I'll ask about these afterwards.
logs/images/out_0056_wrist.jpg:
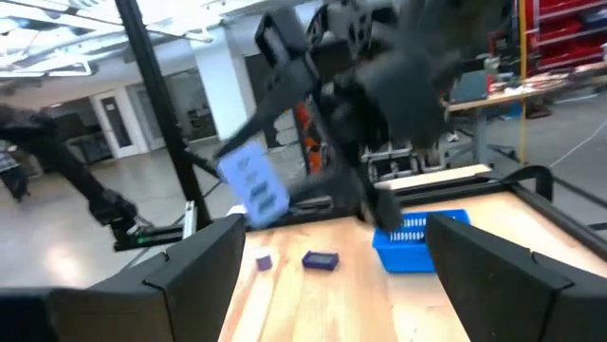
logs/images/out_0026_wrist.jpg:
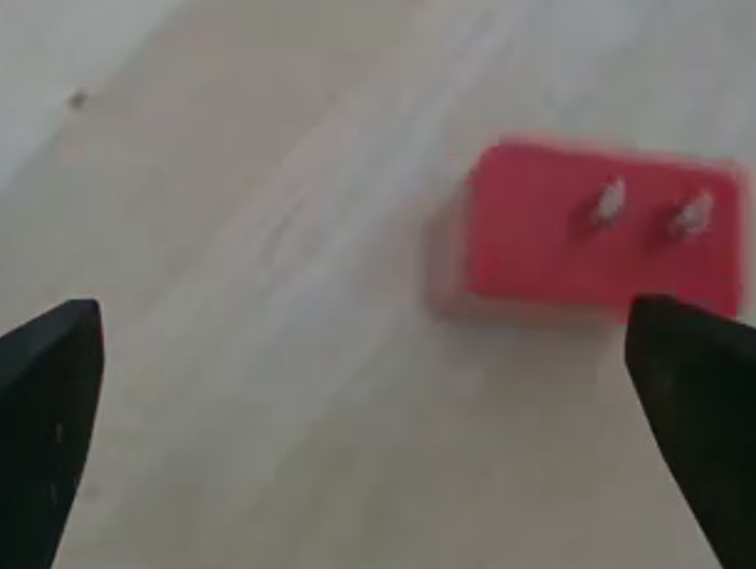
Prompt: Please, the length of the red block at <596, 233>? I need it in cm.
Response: Looks like 4.5 cm.

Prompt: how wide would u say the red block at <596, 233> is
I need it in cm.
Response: About 2.6 cm.

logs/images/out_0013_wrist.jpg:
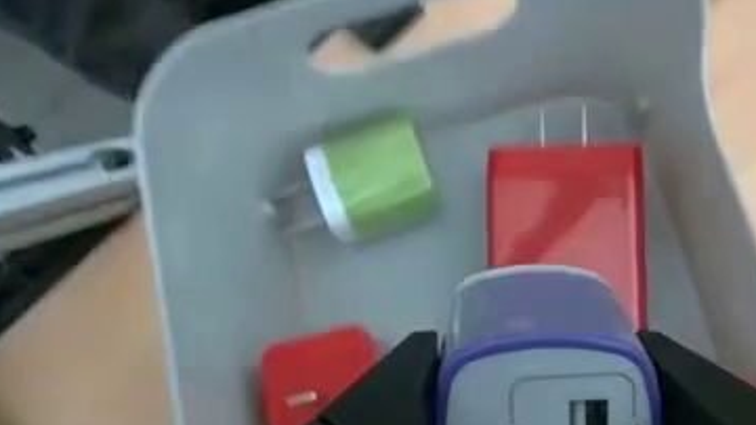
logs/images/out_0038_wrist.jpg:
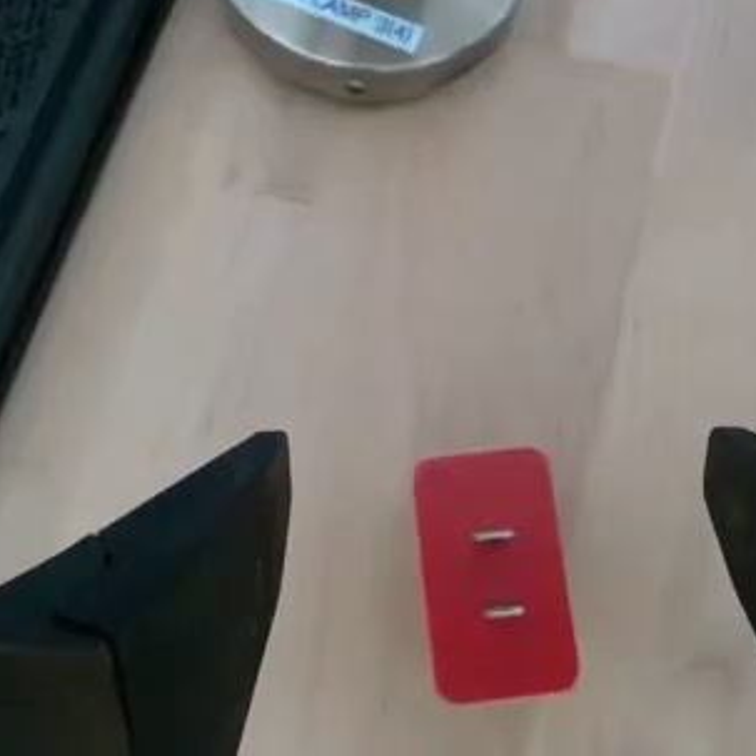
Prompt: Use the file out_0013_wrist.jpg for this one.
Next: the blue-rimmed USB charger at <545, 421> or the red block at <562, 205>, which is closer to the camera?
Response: The blue-rimmed USB charger, by the look of it.

